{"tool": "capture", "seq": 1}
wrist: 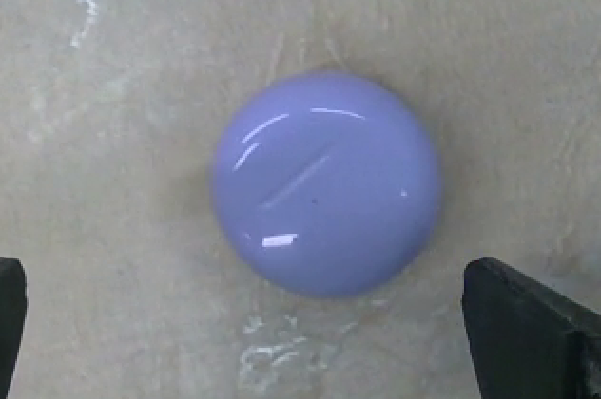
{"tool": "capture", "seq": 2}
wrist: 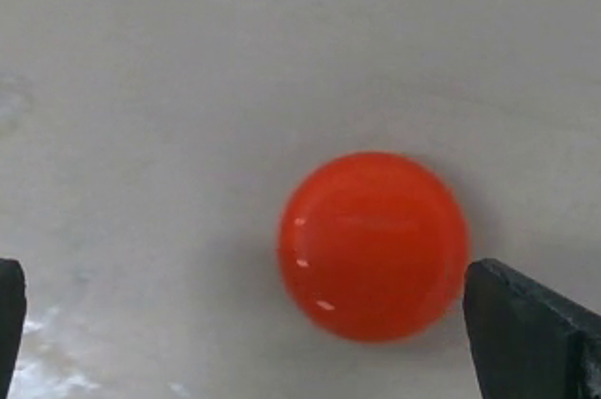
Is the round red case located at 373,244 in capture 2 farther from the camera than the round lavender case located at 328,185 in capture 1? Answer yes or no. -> Yes.
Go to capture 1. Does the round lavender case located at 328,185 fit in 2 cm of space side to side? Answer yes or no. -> No.
